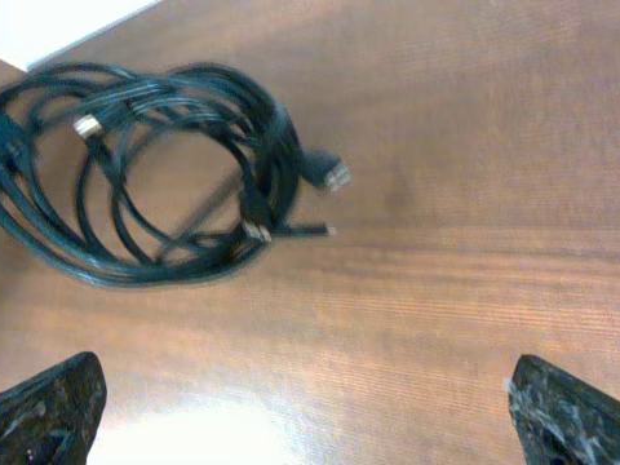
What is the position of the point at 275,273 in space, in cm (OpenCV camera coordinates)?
(-3.1, 3.6, 37.6)

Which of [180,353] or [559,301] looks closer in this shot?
[559,301]

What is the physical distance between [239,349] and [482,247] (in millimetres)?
223

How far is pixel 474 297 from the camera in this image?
281 mm

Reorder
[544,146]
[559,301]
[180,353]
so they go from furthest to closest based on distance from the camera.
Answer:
[180,353]
[544,146]
[559,301]

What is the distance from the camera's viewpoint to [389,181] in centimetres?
33.8

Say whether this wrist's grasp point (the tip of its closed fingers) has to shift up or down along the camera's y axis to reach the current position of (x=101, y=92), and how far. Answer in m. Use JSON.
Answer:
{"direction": "up", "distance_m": 0.109}

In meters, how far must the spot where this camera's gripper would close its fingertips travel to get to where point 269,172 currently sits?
0.13

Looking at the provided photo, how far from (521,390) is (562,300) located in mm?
191

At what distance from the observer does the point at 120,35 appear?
673mm

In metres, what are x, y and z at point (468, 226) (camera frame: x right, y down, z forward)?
(0.111, -0.004, 0.295)

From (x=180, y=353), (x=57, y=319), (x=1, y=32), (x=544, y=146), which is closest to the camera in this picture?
(x=544, y=146)

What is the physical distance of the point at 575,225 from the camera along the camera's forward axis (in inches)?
10.21

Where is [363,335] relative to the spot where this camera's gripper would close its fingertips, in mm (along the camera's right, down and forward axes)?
(41, 43, 221)

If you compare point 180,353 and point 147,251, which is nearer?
point 180,353

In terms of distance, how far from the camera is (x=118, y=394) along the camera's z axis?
1.475 ft

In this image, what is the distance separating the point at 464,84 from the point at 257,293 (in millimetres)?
246

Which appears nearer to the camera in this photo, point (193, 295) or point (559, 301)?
point (559, 301)

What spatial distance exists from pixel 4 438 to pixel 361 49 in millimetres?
395

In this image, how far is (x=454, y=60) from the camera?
335 millimetres

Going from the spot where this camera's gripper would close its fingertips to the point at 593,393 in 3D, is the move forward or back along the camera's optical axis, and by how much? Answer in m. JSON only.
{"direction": "back", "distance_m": 0.021}

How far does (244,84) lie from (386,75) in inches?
7.19

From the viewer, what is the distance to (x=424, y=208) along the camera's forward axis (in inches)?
12.45

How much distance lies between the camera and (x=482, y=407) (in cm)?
26.1

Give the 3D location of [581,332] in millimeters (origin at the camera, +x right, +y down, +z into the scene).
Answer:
(159, 58, 243)

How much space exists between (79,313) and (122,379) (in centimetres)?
13.1

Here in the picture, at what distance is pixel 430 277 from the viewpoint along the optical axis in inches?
11.81
